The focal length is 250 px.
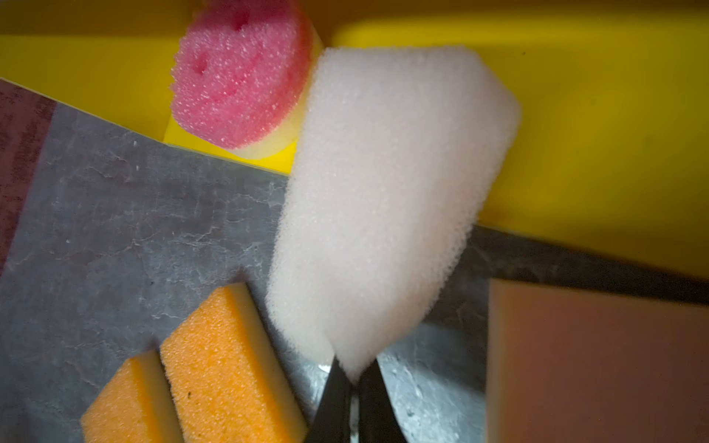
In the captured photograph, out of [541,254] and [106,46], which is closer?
[541,254]

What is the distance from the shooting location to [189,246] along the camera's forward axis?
0.21 metres

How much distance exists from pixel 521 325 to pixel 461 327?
35mm

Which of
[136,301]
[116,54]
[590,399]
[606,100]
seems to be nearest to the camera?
[590,399]

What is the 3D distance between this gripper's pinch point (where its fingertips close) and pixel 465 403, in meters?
0.07

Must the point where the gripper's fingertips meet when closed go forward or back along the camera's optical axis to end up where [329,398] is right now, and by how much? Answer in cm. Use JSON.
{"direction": "back", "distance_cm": 2.8}

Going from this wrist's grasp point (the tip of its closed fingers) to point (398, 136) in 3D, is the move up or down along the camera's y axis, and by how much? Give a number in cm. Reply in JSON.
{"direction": "up", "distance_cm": 7.4}

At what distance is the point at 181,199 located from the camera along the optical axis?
0.728 feet

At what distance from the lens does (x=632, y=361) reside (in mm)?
79

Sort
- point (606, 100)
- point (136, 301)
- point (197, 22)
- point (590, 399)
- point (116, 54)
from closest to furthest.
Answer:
1. point (590, 399)
2. point (606, 100)
3. point (197, 22)
4. point (116, 54)
5. point (136, 301)

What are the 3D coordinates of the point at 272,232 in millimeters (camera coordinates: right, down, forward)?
(-54, 11, 177)

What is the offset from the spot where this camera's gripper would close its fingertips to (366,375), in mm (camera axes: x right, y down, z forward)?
(6, -5, -19)

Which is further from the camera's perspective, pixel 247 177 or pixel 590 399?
pixel 247 177

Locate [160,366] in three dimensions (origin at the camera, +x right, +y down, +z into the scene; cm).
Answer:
(-15.1, 11.4, 20.0)

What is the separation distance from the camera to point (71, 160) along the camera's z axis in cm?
31.9

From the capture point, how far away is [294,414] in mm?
143

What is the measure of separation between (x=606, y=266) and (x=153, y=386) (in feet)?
0.94

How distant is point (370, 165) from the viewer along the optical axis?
82 millimetres

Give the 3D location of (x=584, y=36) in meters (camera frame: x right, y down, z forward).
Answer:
(0.105, -0.074, 0.110)

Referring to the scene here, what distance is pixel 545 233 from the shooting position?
0.11m

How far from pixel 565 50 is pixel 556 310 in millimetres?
107

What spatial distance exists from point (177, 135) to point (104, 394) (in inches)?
7.92

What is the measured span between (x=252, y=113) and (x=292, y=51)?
0.04 metres

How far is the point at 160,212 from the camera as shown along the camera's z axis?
232mm

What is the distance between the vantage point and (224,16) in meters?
0.15

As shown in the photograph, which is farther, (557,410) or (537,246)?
(537,246)

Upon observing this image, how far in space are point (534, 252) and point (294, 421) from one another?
152 mm
